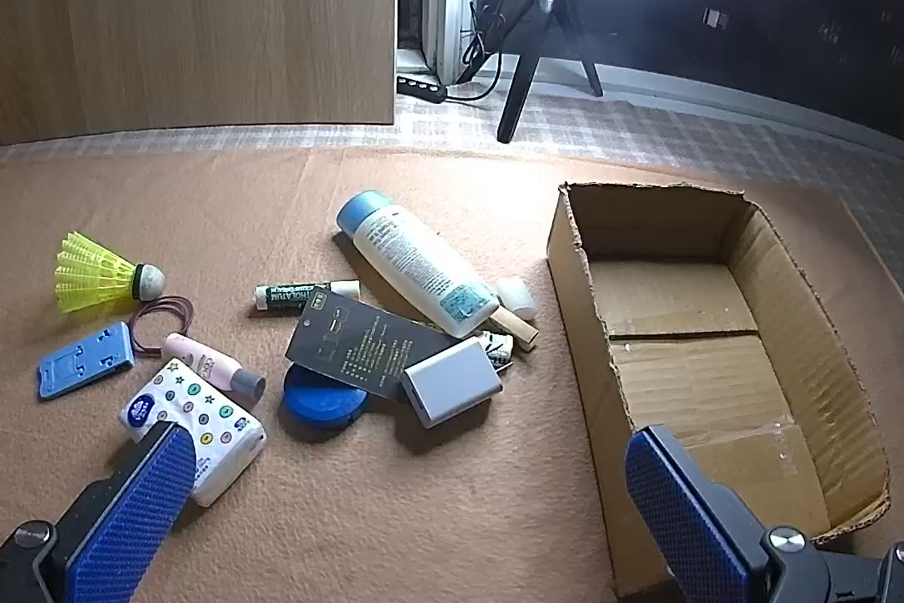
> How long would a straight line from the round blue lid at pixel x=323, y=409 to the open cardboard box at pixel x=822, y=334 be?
31.3 centimeters.
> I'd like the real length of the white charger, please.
4.9 centimeters.
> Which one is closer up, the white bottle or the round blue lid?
The round blue lid.
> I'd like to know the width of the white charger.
3.4 centimeters.
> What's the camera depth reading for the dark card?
28.9 centimeters.
